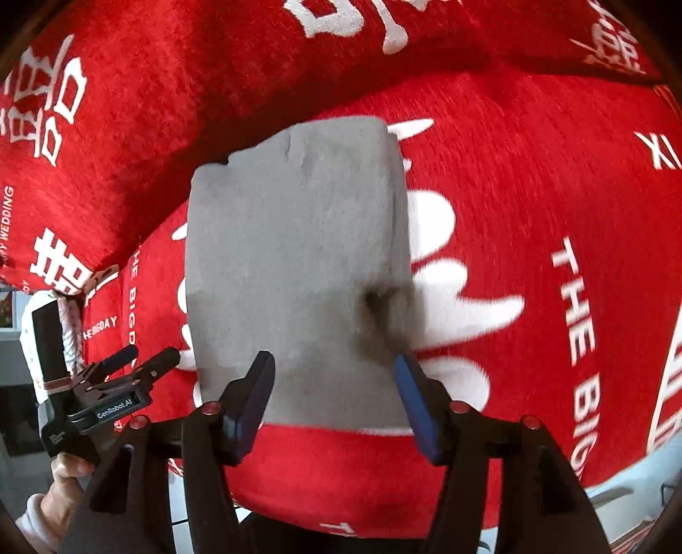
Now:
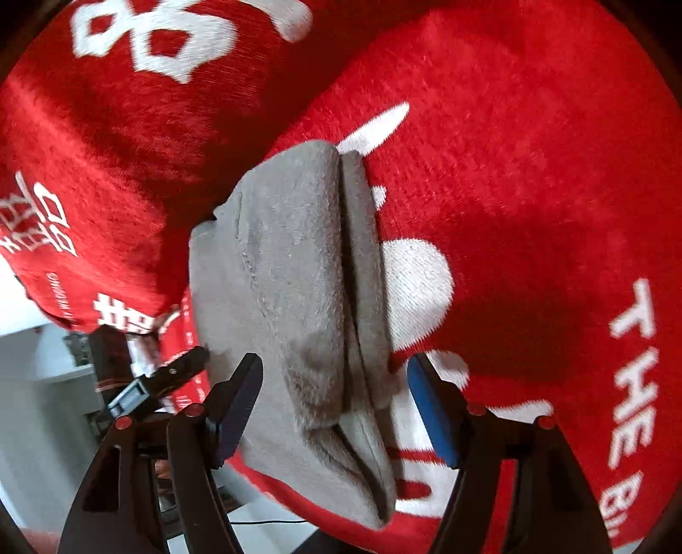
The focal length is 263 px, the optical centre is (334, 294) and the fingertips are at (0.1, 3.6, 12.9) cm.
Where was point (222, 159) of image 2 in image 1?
[279, 107]
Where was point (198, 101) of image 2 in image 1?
[304, 54]
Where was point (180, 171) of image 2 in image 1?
[242, 99]
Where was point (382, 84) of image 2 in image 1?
[416, 103]
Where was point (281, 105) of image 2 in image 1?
[345, 88]
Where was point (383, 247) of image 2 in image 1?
[408, 194]
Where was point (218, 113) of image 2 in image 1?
[308, 71]
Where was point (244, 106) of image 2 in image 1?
[327, 75]
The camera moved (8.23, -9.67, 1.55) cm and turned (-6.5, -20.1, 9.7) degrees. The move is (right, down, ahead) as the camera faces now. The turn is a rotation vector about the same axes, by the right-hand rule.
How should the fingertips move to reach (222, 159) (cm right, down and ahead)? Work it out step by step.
Same point in image 1: (279, 107)
Lens distortion: large, but it mostly cancels out here
With the camera's turn undone = (279, 107) rotated by (6.5, 20.1, -9.7) degrees = (336, 71)
Disparity in x = 336 - 222 = 114 px
Pixels from centre = 336 - 334 = 2 px
Depth = (focal length × move right - pixels from centre × move ahead) / disparity = (263 × 8.23 - 2 × 1.55) / 114 = (2164.49 - 3.1) / 114 = 2161.39 / 114 = 19.0 cm
Right of the camera ≈ -9.7 cm
Down from the camera ≈ -11.8 cm
Offset = (right, down, depth) - fingertips = (-9.7, -11.8, 19.0) - (0.1, 3.6, 12.9) = (-9.8, -15.4, 6.1) cm
Between the fingers? no
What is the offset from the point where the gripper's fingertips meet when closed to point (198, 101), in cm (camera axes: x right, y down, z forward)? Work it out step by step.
Same point in image 1: (304, 54)
Lens distortion: too large to triangulate
Depth ≈ 12.6 cm
Right of the camera ≈ -9.4 cm
Down from the camera ≈ -13.4 cm
Offset = (right, down, depth) - fingertips = (-9.4, -13.4, 12.6) - (0.1, 3.6, 12.9) = (-9.5, -17.0, -0.3) cm
Between the fingers? no
